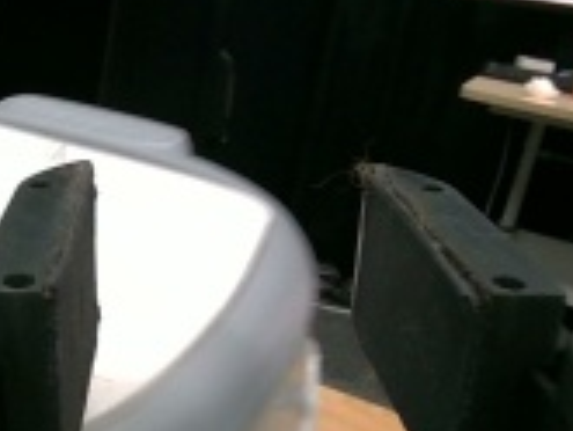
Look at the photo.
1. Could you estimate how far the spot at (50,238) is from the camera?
0.08 meters
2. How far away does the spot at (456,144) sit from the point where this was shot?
2.05 meters
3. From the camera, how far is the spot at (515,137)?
1.96 meters
